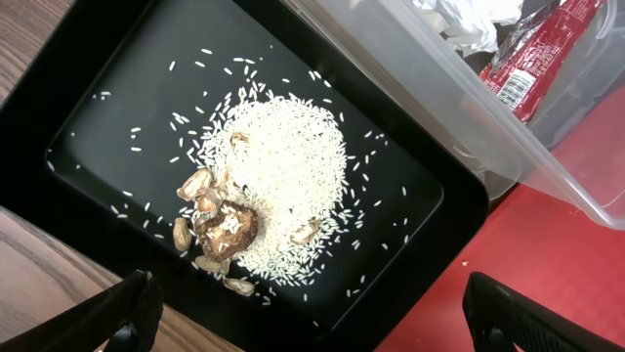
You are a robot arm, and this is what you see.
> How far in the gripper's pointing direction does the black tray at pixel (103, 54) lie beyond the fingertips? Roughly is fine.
14cm along the approach axis.
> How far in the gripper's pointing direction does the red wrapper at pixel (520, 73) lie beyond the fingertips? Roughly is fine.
16cm along the approach axis.
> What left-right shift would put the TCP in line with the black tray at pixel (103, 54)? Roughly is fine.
Close to 13cm left.
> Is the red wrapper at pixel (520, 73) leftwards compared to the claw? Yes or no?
no
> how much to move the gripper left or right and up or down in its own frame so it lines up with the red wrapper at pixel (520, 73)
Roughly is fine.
Move 15cm right and 4cm up.
